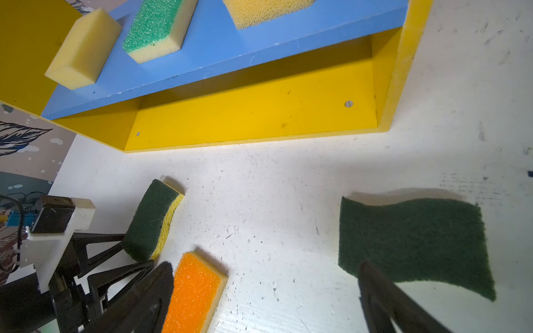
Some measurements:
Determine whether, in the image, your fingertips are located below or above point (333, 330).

above

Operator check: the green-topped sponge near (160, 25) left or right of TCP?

left

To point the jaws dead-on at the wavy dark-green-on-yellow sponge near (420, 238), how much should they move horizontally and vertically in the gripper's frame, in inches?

right: 5.4, down: 1.6

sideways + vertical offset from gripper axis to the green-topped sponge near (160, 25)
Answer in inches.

left: 3.9, up: 4.6

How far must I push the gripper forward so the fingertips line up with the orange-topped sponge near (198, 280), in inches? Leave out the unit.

3.4

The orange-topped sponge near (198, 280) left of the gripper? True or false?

true

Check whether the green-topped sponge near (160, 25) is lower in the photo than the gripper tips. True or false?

false

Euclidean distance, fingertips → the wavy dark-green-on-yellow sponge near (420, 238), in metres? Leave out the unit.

0.154

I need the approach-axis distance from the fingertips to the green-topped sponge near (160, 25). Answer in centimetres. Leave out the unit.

15.8

